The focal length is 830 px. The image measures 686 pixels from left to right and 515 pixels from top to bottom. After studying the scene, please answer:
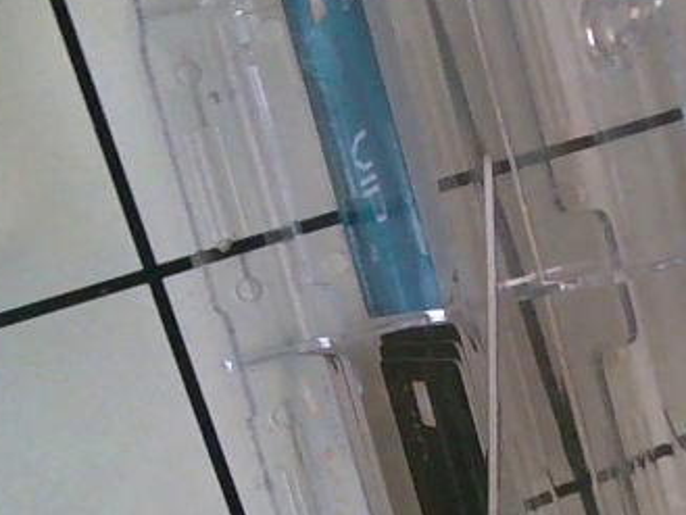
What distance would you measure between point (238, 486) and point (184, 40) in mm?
125

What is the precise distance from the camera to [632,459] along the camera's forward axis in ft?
0.800

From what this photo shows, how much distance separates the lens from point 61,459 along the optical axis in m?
0.231

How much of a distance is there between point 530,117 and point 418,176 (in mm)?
92

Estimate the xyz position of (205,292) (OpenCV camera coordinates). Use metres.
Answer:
(-0.037, 0.010, 0.237)

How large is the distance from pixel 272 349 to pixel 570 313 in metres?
0.090

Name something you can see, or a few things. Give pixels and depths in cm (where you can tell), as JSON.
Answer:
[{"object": "clear plastic box", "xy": [637, 236]}, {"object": "blue card", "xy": [361, 132], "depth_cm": 18.5}, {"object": "black card", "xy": [438, 445]}, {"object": "thin pale credit card", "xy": [493, 386]}]

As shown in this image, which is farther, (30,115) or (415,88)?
(30,115)

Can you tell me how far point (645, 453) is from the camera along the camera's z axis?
24.4 cm

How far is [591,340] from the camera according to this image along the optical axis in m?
0.245

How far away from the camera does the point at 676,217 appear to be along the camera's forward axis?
0.250 meters

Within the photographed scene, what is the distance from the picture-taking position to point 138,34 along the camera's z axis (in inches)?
9.47

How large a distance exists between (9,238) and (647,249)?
18.3 cm

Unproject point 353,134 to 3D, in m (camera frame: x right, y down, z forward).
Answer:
(0.003, -0.027, 0.190)

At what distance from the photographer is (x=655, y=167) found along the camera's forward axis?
250 millimetres

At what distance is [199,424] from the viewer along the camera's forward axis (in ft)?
0.769

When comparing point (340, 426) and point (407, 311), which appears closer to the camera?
point (407, 311)

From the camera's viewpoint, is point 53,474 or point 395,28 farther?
point 53,474
